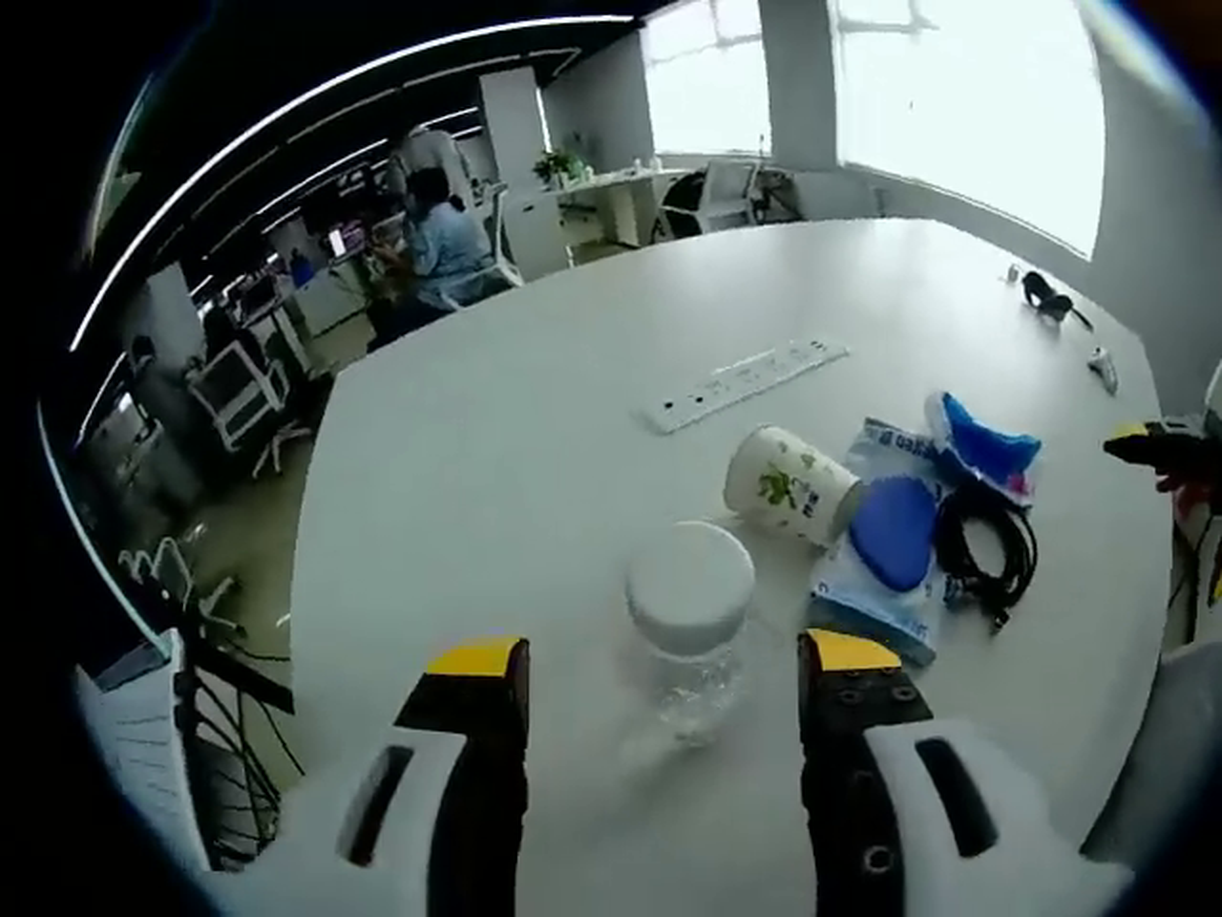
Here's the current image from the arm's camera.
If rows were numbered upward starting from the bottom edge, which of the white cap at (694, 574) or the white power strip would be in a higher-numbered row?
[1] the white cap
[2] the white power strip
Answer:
[2]
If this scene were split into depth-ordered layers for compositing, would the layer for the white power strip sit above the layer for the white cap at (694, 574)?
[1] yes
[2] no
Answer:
[2]
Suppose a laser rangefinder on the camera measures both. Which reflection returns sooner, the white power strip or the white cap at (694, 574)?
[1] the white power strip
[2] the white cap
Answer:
[2]
